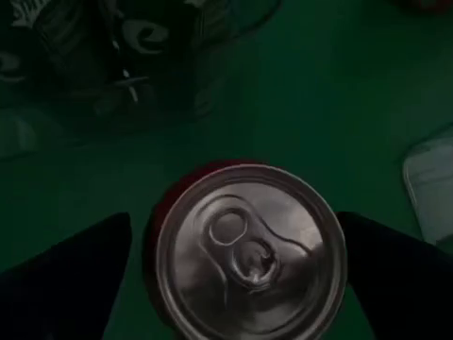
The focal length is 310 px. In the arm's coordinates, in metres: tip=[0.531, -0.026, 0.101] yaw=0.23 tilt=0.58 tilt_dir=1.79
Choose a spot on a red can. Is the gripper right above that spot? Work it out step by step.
Red can: pixel (245, 263)
Going straight down, the gripper lands at: (226, 223)
Error right in the picture ≈ 0.003 m
Error up in the picture ≈ -0.012 m
Picture right, in the arm's axes = (cos(yaw), sin(yaw)) = (cos(0.23), sin(0.23)) = (0.974, 0.228)
Picture up, in the arm's axes = (-sin(yaw), cos(yaw)) = (-0.228, 0.974)
Move = error right × picture right + error up × picture up = 0.003 × (0.974, 0.228) + (-0.012) × (-0.228, 0.974) = (0.006, -0.011) m
Goal = tip + move = (0.531, -0.026) + (0.006, -0.011) = (0.537, -0.037) m
Distance to move = √(0.006² + (-0.011)²) = 0.013 m
Lined up (within 0.02 m)? 0.013 < 0.02, so yes
